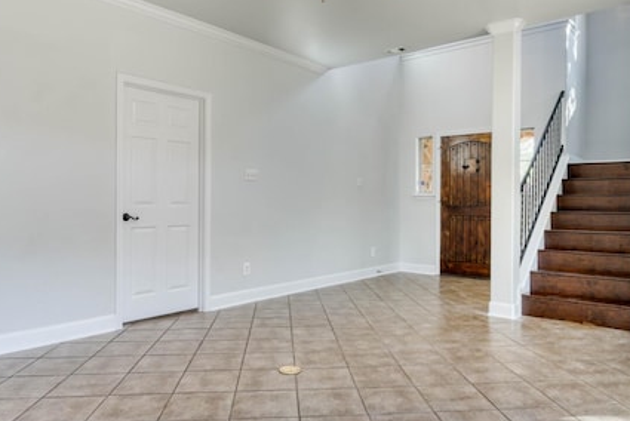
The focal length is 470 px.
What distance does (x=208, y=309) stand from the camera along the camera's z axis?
4.51 metres

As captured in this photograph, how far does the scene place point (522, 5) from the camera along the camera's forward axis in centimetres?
374

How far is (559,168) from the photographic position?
5.44 m

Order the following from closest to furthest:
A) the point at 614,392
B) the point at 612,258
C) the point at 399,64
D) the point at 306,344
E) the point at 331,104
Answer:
the point at 614,392, the point at 306,344, the point at 612,258, the point at 331,104, the point at 399,64

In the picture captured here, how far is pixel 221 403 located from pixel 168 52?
303 centimetres

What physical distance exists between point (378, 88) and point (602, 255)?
12.0 feet

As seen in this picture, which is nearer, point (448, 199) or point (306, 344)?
point (306, 344)

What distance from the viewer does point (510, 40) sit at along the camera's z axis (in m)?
4.13

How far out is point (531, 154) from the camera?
610cm

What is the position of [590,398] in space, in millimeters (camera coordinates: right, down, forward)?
(1475, 1002, 2443)

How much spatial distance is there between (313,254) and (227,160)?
1628 millimetres

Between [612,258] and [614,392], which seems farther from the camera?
[612,258]

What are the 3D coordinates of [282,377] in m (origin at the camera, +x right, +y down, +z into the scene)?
(-0.19, 1.00, 2.82)

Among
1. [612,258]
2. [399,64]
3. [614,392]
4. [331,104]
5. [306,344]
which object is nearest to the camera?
[614,392]

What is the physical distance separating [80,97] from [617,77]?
6298mm

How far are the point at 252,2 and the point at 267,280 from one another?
276 centimetres

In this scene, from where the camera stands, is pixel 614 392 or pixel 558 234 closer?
pixel 614 392

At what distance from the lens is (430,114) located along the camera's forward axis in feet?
22.3

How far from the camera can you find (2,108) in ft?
10.5

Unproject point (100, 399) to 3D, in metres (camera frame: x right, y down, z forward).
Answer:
(-1.13, 1.00, 2.52)

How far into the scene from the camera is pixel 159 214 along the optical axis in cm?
418

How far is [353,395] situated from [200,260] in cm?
241

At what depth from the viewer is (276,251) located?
16.9ft
